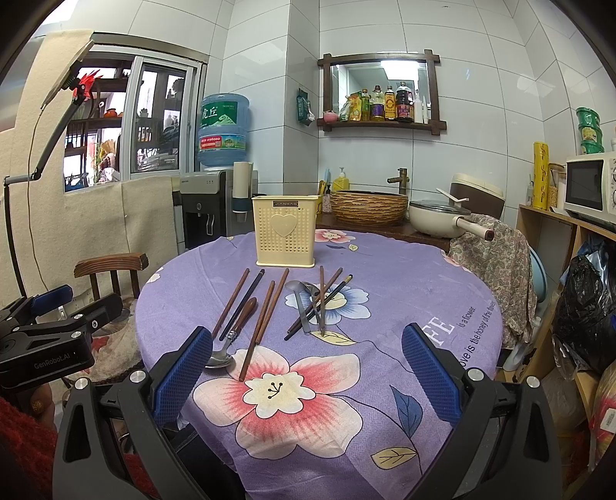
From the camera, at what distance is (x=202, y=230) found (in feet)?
3.728

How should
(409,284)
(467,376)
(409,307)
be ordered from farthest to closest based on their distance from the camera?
(409,284), (409,307), (467,376)

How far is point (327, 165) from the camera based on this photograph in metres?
1.407

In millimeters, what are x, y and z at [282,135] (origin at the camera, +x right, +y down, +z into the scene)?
(-126, -612, 1059)

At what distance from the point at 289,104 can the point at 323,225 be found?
0.672 m

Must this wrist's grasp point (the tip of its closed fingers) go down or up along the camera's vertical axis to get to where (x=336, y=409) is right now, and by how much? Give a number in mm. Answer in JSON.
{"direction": "down", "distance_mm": 99}

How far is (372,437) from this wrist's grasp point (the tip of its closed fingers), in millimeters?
129

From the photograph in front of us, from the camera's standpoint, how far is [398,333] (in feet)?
0.926

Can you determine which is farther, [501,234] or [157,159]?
[157,159]

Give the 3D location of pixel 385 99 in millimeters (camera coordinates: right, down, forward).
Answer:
(438, -893, 1052)

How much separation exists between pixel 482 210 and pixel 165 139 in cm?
169.8

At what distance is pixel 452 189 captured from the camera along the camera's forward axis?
3.222 ft

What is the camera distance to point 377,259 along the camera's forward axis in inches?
22.92

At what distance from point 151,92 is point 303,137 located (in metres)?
0.941

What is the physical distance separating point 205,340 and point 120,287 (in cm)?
114.8

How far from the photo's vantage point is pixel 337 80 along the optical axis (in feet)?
3.938

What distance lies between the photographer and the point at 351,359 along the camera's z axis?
0.779 feet

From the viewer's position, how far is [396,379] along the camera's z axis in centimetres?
20.8

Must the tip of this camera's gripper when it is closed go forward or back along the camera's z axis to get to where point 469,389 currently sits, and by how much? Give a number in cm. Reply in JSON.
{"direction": "back", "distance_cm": 7.2}

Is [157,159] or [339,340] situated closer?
[339,340]

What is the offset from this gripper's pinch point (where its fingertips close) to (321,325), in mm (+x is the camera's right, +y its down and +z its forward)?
(18, 55, 188)

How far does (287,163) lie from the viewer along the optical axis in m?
1.135

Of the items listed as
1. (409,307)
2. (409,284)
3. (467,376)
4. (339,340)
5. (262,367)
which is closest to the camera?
(467,376)

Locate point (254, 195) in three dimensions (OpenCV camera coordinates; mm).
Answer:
(-255, -304, 1091)

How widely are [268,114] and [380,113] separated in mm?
609

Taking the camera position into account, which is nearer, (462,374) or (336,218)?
(462,374)

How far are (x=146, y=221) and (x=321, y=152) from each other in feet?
3.628
